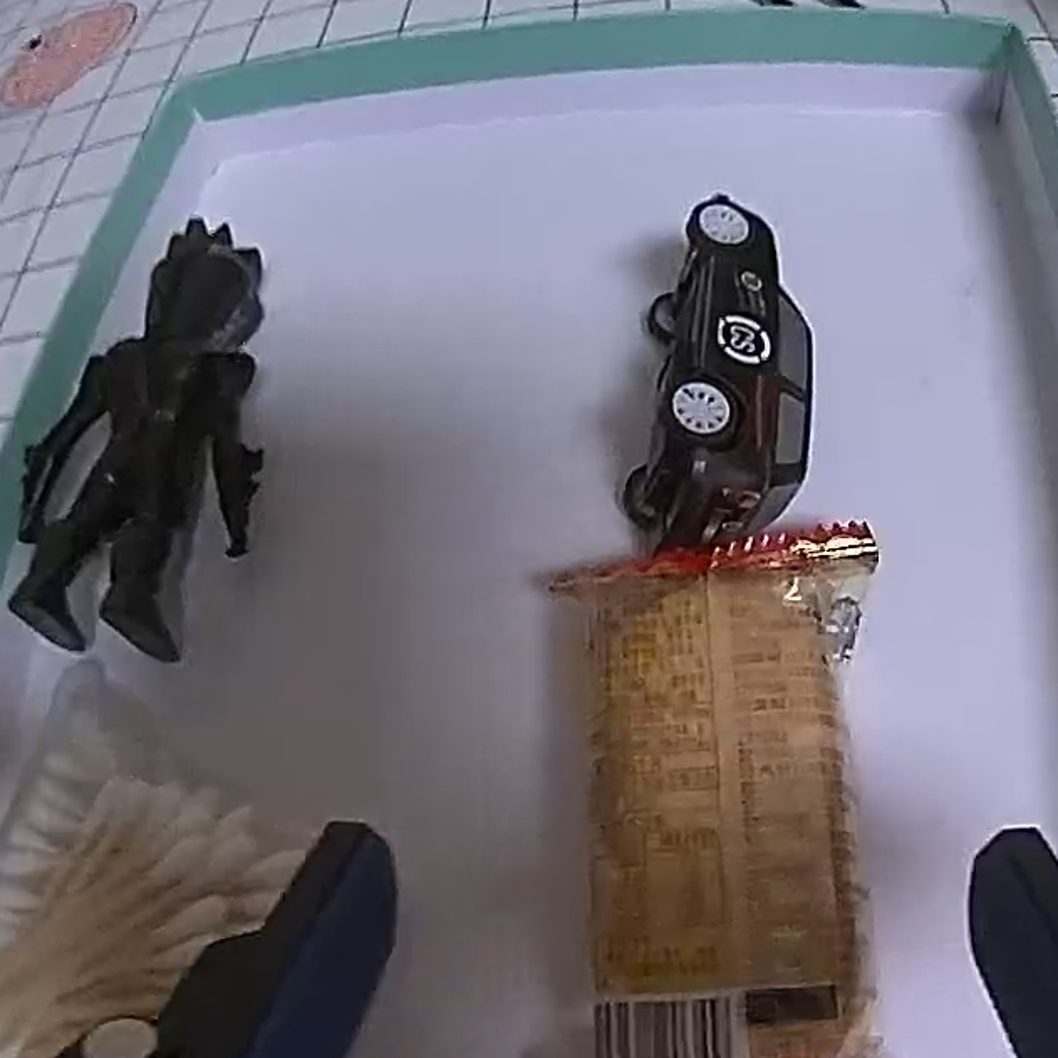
1. Which edge of the photo, right or left, is the snack pack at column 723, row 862 nearer to?
right
2. If the image is read out row by row starting from the top, is the snack pack reached after the black toy car?
yes
